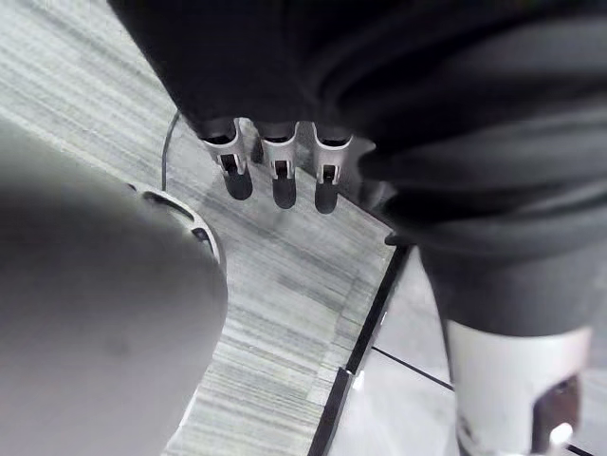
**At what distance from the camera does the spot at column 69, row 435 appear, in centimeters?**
Estimated at 9.3 centimeters.

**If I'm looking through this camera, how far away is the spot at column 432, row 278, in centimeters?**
The spot at column 432, row 278 sits about 6.5 centimeters away.

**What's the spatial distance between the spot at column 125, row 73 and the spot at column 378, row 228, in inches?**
Approximately 23.7 inches.

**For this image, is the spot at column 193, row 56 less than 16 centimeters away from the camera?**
yes

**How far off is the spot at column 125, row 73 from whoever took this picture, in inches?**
19.2 inches or so.

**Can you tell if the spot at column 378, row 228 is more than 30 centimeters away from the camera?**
yes

